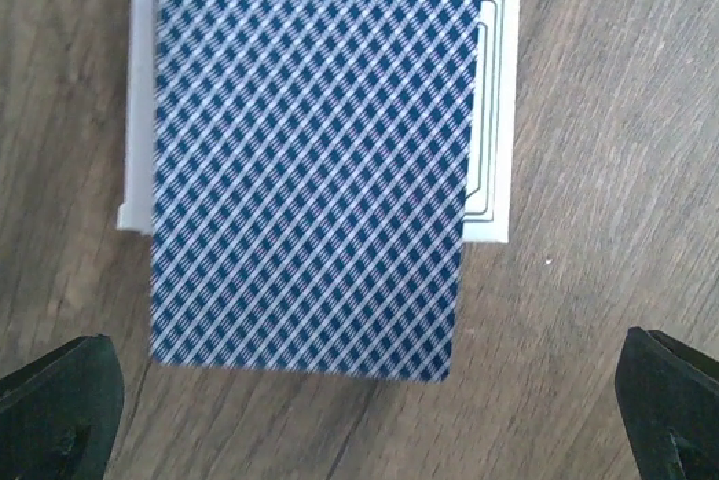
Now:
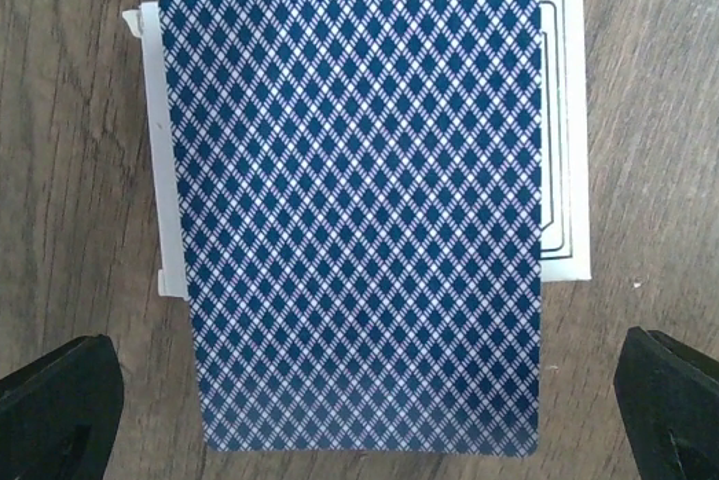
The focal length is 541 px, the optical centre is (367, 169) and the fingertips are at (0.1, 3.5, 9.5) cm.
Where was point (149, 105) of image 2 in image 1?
[131, 50]
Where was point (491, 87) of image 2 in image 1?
[436, 55]
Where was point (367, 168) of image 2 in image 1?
[326, 114]
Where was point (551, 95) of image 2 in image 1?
[487, 74]
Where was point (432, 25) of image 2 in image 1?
out of view
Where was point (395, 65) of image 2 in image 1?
[358, 28]
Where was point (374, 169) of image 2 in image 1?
[331, 116]
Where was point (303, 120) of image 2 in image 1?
[274, 66]
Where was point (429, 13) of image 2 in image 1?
out of view
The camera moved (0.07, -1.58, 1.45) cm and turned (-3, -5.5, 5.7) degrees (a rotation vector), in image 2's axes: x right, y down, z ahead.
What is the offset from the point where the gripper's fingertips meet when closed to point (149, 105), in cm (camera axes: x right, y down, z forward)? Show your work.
Match in image 1: (131, 50)
Lens distortion: small
With the camera's turn undone = (131, 50) rotated by (3, 5.5, -5.7) degrees = (177, 46)
Shift in y = 46 − 105 = -59 px
Pixels from centre = 46 − 169 = -123 px
Depth = (focal length × move down − pixels from centre × move ahead) / shift = (541 × (-1.58) − (-123) × 1.45) / (-59) = (-854.78 − (-178.35)) / (-59) = -676.43 / (-59) = 11.5 cm
Right of the camera = (x − centre x) × depth / focal length = (149 − 367) × 11.5 / 541 = -4.6 cm
Down from the camera = (y − centre y) × depth / focal length = (105 − 169) × 11.5 / 541 = -1.4 cm
From the fingertips = (right, down, depth) − fingertips = (-4.6, -1.4, 11.5) − (0.1, 3.5, 9.5) = (-4.7, -4.9, 2.0) cm
If I closed now, would that point be between the fingertips? no
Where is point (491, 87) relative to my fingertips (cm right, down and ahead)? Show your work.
Match in image 1: (436, 55)
Lens distortion: small
With the camera's turn undone = (436, 55) rotated by (3, 5.5, -5.7) degrees = (477, 14)
Shift in y = 14 − 87 = -73 px
Pixels from centre = 14 − 169 = -155 px
Depth = (focal length × move down − pixels from centre × move ahead) / shift = (541 × (-1.58) − (-155) × 1.45) / (-73) = (-854.78 − (-224.75)) / (-73) = -630.03 / (-73) = 8.6 cm
Right of the camera = (x − centre x) × depth / focal length = (491 − 367) × 8.6 / 541 = 2.0 cm
Down from the camera = (y − centre y) × depth / focal length = (87 − 169) × 8.6 / 541 = -1.3 cm
From the fingertips = (right, down, depth) − fingertips = (2.0, -1.3, 8.6) − (0.1, 3.5, 9.5) = (1.9, -4.8, -0.9) cm
If I closed now, would that point be between the fingertips? no
